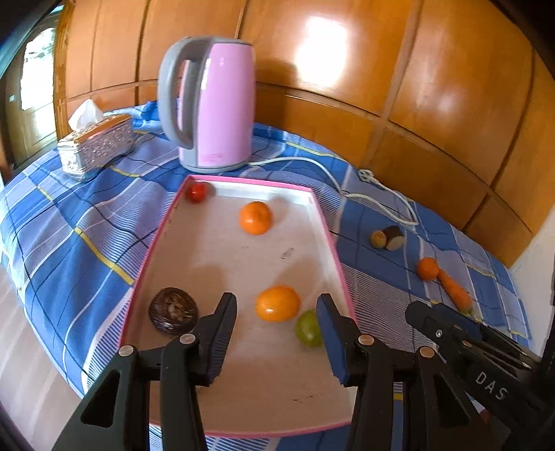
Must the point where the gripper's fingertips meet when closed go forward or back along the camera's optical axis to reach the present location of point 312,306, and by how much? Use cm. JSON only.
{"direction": "forward", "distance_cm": 7.4}

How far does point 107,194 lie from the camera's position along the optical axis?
10.68 inches

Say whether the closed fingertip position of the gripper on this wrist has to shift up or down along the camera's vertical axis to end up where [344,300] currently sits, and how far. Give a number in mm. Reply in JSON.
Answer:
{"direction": "down", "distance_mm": 20}

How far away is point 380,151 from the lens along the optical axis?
437 mm

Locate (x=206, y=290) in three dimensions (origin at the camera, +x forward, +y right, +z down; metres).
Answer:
(0.192, -0.066, 0.047)

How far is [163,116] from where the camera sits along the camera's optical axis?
22.8 cm

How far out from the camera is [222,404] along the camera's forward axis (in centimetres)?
12.3

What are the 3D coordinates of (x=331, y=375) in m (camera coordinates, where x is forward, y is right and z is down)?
(0.155, 0.048, 0.116)

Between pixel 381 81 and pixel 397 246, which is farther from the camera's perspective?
pixel 381 81

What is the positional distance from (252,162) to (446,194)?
0.506 metres

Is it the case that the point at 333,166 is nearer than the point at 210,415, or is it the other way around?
the point at 210,415

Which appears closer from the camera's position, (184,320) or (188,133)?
(184,320)

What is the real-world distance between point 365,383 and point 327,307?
4.9 cm

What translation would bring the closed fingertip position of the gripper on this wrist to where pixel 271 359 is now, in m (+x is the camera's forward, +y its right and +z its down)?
(0.028, -0.003, 0.063)

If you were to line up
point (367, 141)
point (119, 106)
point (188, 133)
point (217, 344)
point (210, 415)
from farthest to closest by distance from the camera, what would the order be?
point (119, 106)
point (367, 141)
point (188, 133)
point (210, 415)
point (217, 344)

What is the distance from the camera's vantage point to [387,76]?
31.4 centimetres

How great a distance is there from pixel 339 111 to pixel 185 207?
0.396 meters

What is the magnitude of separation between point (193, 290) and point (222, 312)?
0.353 feet

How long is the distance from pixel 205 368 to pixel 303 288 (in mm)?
164

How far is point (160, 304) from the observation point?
14.8 cm

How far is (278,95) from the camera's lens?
0.423 meters

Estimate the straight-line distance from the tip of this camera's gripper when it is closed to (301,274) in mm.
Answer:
104

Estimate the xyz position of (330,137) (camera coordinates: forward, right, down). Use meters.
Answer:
(0.455, 0.131, -0.249)

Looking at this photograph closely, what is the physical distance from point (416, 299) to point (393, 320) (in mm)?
70

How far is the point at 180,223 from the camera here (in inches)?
9.49

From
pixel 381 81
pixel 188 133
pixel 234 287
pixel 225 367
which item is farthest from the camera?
pixel 381 81

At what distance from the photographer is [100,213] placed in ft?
0.758
